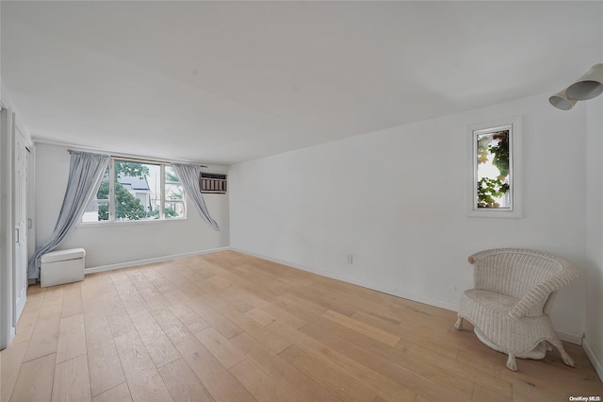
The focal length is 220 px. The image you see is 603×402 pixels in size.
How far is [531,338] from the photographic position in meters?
1.71

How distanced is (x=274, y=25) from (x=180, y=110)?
1.68 meters

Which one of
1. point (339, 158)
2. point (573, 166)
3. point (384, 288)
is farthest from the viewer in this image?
point (339, 158)

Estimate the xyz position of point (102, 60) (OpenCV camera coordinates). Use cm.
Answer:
(-143, -101, 158)

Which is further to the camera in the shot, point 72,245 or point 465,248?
point 72,245

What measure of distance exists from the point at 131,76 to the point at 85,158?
3.44m

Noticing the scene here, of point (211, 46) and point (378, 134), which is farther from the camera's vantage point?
point (378, 134)

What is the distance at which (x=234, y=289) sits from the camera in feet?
10.9

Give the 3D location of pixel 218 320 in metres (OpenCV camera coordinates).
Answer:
(-0.93, 1.34, 2.46)

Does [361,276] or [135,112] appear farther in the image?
[361,276]

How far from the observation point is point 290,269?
4297mm

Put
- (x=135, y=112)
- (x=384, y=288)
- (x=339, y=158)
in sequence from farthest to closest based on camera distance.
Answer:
(x=339, y=158), (x=384, y=288), (x=135, y=112)

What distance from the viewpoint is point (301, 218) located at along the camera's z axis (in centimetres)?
430

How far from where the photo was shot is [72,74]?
5.66 feet

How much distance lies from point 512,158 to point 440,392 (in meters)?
2.31

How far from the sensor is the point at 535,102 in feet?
7.09

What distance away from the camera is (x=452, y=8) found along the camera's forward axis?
1.18 metres

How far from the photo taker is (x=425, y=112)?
258 centimetres

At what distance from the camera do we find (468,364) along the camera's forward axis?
5.74ft

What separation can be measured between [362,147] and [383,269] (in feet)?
6.09

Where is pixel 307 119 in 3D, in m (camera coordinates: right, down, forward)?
(0.08, -1.03, 2.76)

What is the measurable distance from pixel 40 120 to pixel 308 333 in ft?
13.4

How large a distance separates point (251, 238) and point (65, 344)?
11.7 ft
